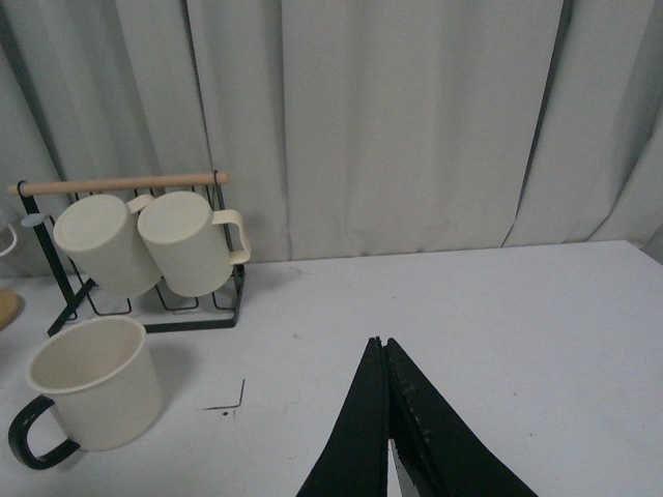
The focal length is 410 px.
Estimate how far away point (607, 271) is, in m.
0.614
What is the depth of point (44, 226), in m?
0.485
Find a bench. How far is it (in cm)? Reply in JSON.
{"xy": [539, 343], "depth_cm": 48.7}
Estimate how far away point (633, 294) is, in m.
0.565
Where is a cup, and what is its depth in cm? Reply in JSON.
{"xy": [91, 384], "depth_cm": 32.2}
